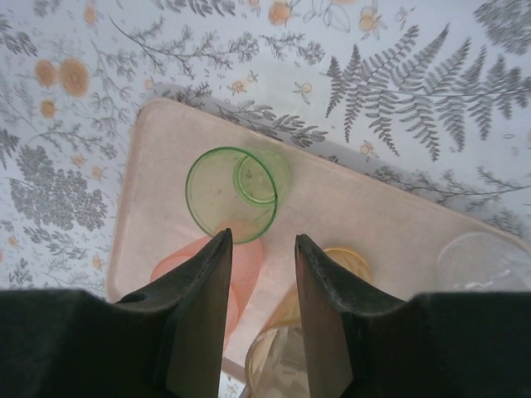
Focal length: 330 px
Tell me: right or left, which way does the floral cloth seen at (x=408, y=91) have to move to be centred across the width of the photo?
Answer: Left
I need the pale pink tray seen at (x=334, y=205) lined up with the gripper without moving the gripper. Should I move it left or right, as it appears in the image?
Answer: Left
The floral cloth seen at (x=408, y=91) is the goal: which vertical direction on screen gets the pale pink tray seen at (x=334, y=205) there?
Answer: Up
